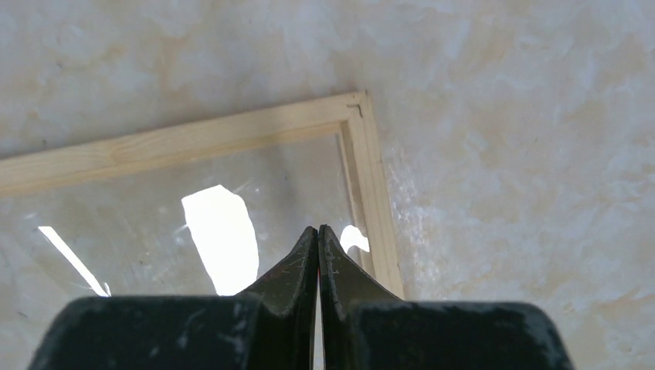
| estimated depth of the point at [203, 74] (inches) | 7.6 |
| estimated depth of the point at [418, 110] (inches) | 7.9 |
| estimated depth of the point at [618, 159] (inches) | 8.1 |
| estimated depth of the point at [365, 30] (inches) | 7.6 |
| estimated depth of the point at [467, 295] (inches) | 8.5 |
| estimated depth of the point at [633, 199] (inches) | 8.3 |
